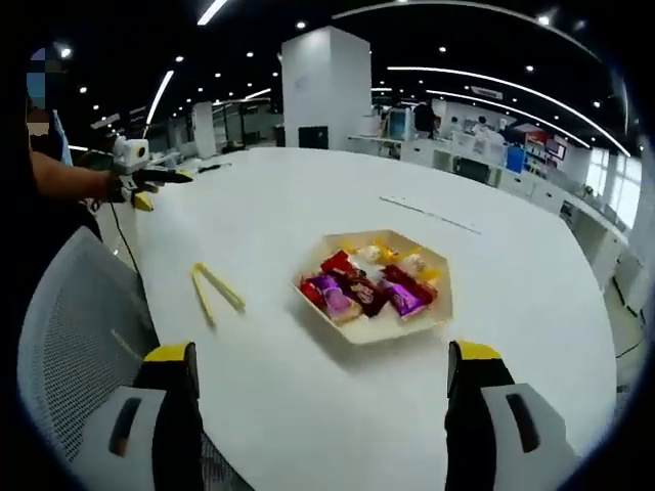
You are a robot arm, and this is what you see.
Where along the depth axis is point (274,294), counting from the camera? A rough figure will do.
About 28 cm.

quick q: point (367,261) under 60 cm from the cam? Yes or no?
Yes.

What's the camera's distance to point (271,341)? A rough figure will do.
About 22 cm.

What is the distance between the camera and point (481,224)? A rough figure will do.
About 45 cm.

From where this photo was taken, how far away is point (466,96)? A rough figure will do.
About 364 cm.

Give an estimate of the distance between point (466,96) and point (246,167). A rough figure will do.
About 602 cm.

